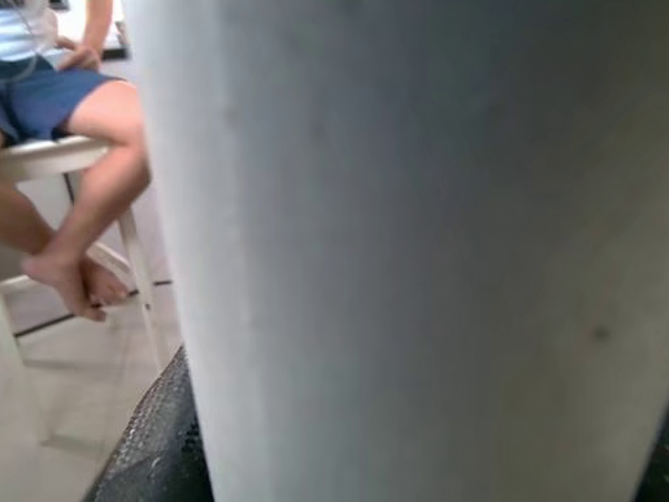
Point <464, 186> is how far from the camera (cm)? 4.6 centimeters
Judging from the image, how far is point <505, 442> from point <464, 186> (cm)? 2.9 centimeters
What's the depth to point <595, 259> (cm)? 4.9 centimeters
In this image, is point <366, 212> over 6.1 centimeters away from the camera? nope
